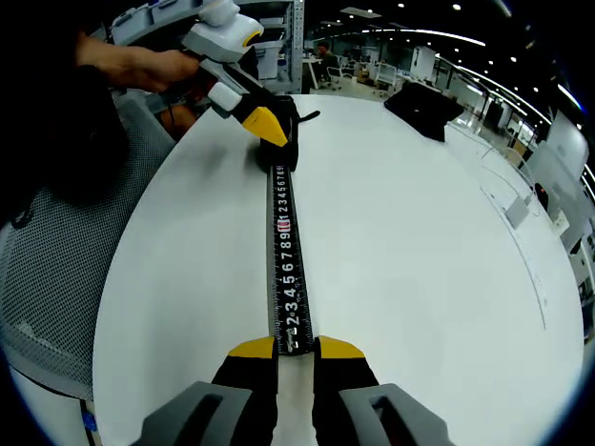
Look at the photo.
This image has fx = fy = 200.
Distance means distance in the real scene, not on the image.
- distance between the spot at pixel (399, 200) and the spot at pixel (369, 251): 90 millimeters.
- depth separation the spot at pixel (399, 200) to the spot at pixel (166, 156): 91 millimeters.
- the spot at pixel (328, 141) to the spot at pixel (432, 349) straight line: 307 millimeters.
- direct distance the spot at pixel (131, 220)–the spot at pixel (240, 168): 161 millimeters.
- the spot at pixel (432, 349) camera depth: 112 millimeters.
- camera depth of the spot at pixel (369, 251): 173 millimeters.
